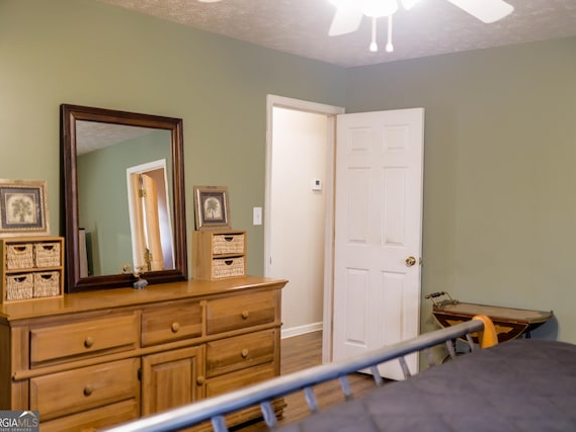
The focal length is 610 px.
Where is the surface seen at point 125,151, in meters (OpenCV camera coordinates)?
(-0.88, -0.35, 3.30)

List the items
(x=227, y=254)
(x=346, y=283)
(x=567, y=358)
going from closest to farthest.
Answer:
1. (x=567, y=358)
2. (x=227, y=254)
3. (x=346, y=283)

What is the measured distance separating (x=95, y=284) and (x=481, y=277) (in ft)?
8.22

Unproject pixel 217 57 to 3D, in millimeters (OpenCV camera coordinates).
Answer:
(-444, -997, 3815)

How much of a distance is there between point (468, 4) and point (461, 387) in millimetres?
1366

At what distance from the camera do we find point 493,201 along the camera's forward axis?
4058 mm

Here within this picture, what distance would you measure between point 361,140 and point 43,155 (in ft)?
7.59

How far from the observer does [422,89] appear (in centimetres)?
438

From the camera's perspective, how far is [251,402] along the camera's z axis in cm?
140

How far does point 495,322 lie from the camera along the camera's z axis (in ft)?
12.1

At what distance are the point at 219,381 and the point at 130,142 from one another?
139cm

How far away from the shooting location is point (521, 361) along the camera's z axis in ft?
6.45

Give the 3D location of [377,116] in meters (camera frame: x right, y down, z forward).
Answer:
(0.65, -0.72, 4.42)

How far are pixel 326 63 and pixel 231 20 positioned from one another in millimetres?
1253

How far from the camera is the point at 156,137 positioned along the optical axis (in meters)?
3.48

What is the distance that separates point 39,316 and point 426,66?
3.11m

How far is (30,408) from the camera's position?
2.50 m

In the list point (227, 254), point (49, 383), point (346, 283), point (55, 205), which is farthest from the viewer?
point (346, 283)

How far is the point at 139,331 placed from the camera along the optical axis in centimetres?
288

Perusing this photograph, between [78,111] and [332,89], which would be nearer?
[78,111]

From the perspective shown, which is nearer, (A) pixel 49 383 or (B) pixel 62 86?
(A) pixel 49 383

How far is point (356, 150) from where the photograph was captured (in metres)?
4.52

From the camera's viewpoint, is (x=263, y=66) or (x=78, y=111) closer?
(x=78, y=111)
